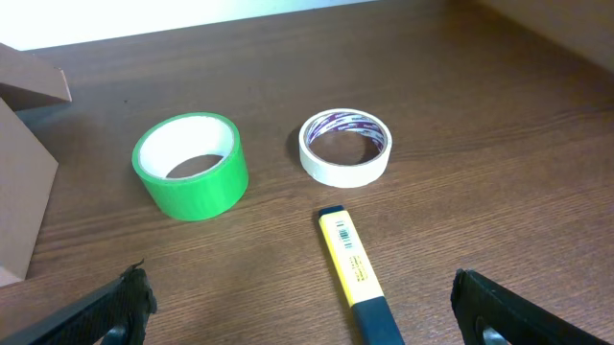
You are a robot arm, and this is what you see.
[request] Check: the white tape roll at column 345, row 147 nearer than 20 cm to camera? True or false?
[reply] false
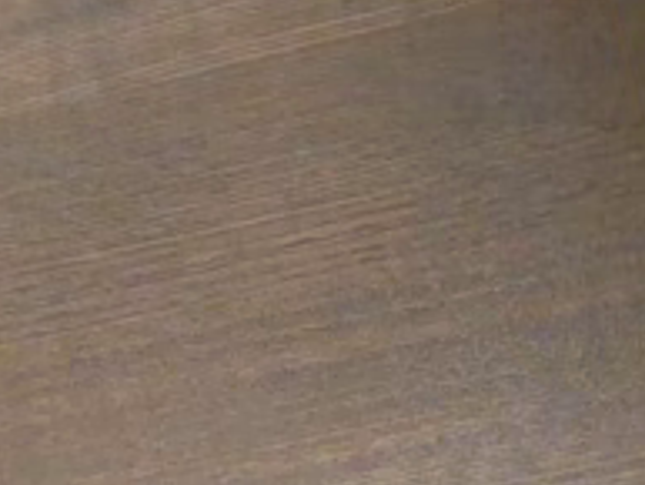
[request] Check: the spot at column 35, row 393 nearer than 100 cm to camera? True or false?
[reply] true
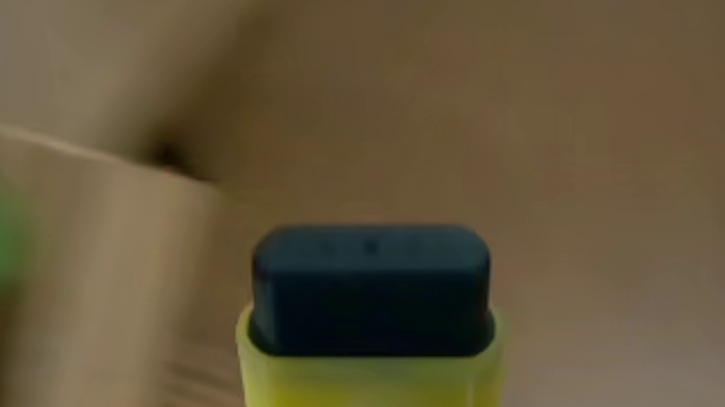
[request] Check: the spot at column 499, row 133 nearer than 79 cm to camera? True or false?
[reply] true
